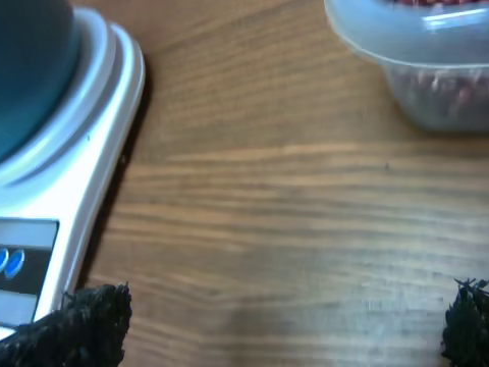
Operator: How far are the fingers' ends from the scale at pixel (37, 195)?
Robot: 180 mm
